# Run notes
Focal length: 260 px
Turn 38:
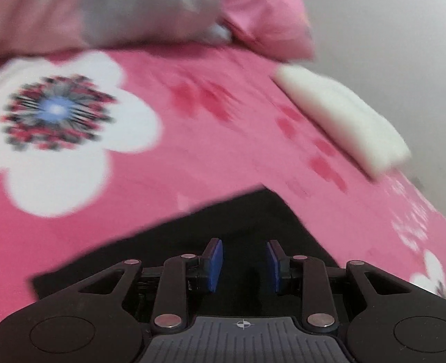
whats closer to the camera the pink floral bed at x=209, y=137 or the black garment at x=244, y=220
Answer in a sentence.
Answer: In this photo, of the pink floral bed at x=209, y=137 and the black garment at x=244, y=220, the one closer to the camera is the black garment.
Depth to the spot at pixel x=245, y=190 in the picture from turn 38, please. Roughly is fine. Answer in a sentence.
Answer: The estimated depth of the spot at pixel x=245, y=190 in the picture from turn 38 from the camera is 26 centimetres.
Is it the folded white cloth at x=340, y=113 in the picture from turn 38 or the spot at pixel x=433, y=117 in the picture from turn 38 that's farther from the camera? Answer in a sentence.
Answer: Between the folded white cloth at x=340, y=113 in the picture from turn 38 and the spot at pixel x=433, y=117 in the picture from turn 38, the greater distance from the camera belongs to the spot at pixel x=433, y=117 in the picture from turn 38.
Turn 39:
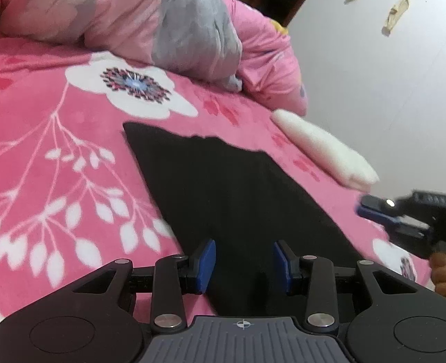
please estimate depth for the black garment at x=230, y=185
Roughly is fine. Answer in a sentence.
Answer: The black garment at x=230, y=185 is at a depth of 26 centimetres.
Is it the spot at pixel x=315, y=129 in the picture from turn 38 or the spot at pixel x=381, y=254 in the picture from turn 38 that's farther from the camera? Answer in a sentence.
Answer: Of the spot at pixel x=315, y=129 in the picture from turn 38 and the spot at pixel x=381, y=254 in the picture from turn 38, the more remote from the camera is the spot at pixel x=315, y=129 in the picture from turn 38.
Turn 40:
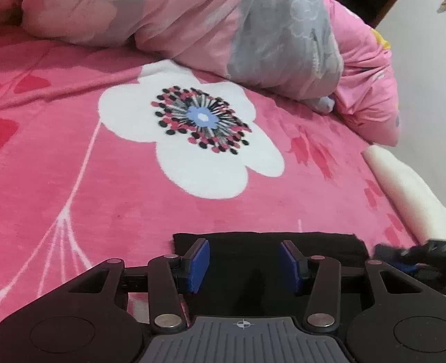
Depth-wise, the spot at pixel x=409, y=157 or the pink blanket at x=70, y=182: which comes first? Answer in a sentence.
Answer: Comparing the spot at pixel x=409, y=157 with the pink blanket at x=70, y=182, the nearer to the camera is the pink blanket at x=70, y=182.
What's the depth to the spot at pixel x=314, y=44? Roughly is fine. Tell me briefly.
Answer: The depth of the spot at pixel x=314, y=44 is 38 centimetres.
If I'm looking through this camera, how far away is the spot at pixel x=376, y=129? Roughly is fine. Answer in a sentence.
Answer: The camera depth at the spot at pixel x=376, y=129 is 62 centimetres.
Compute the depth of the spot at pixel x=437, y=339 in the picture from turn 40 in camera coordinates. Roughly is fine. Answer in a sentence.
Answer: Seen from the camera, the spot at pixel x=437, y=339 in the picture from turn 40 lies at a depth of 4 centimetres.
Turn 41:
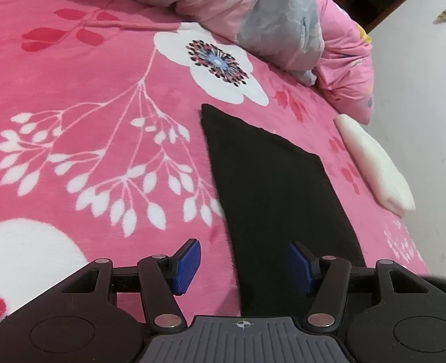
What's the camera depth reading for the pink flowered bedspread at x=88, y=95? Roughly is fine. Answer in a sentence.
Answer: From the look of it, the pink flowered bedspread at x=88, y=95 is 22 centimetres from the camera.
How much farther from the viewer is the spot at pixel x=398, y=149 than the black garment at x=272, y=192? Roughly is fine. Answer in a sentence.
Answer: Measured from the camera, the spot at pixel x=398, y=149 sits behind the black garment at x=272, y=192 by 103 centimetres.
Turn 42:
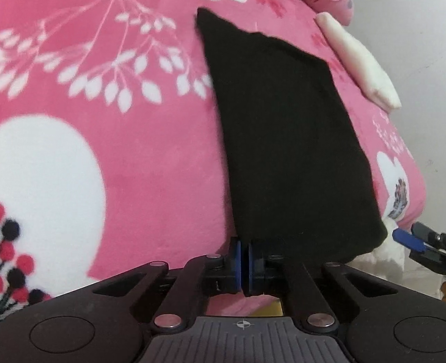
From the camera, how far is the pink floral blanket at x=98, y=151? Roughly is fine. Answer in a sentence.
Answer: The distance from the camera to the pink floral blanket at x=98, y=151 is 14 centimetres.
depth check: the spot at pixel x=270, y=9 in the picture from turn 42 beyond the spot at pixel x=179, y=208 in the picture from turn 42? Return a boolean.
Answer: true
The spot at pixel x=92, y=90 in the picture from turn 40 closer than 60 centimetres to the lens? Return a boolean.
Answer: true
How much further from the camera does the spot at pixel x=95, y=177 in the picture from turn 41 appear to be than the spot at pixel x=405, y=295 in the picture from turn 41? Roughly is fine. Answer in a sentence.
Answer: The distance from the camera to the spot at pixel x=95, y=177 in the picture from turn 41 exceeds that to the spot at pixel x=405, y=295 in the picture from turn 41 by 12 centimetres.
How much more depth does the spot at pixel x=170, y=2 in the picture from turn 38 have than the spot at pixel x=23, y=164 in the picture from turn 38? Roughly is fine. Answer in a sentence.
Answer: Compared with the spot at pixel x=23, y=164 in the picture from turn 38, the spot at pixel x=170, y=2 in the picture from turn 38 is farther from the lens by 12 centimetres.
